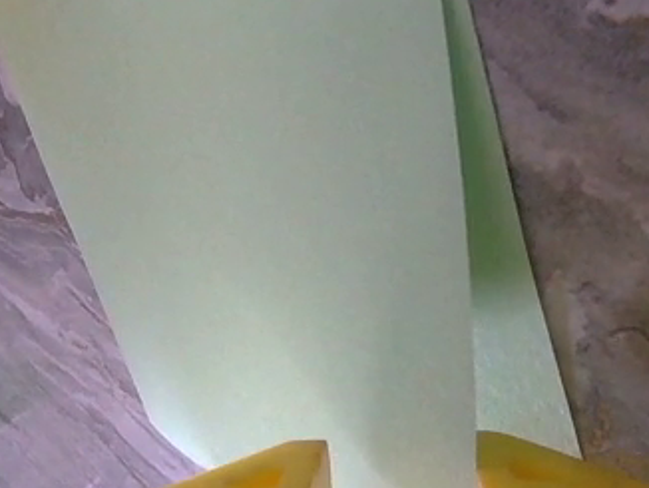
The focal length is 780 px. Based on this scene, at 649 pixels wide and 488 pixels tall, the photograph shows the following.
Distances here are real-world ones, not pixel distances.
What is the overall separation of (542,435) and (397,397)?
0.023 metres

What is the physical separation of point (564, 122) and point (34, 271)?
0.478 feet

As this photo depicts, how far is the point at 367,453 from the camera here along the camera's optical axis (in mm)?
122

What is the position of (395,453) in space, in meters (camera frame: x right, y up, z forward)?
(0.011, -0.030, 0.116)

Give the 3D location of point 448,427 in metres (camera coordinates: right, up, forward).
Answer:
(0.017, -0.024, 0.104)

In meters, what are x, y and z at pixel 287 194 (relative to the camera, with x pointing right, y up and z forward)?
(-0.005, 0.007, 0.103)

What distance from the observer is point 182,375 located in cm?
15.5

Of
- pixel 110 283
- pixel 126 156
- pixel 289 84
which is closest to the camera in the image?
pixel 289 84

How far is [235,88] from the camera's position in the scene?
10.0 centimetres

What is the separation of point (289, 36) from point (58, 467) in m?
0.208

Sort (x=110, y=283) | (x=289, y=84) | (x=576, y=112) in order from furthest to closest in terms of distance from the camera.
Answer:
(x=110, y=283)
(x=289, y=84)
(x=576, y=112)

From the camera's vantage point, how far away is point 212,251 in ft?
0.406

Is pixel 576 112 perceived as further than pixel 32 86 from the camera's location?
No

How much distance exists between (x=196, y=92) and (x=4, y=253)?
10.7cm

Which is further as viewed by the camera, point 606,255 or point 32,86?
point 32,86

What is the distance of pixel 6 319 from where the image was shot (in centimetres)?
21.7

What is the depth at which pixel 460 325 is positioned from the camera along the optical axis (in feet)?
0.303

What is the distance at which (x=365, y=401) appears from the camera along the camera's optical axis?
11.5 centimetres

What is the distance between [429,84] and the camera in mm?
77

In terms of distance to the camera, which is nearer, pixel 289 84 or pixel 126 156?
pixel 289 84

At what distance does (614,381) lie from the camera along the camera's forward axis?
8.0cm

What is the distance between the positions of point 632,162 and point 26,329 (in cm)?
17.9

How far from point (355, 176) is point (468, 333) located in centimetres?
2.3
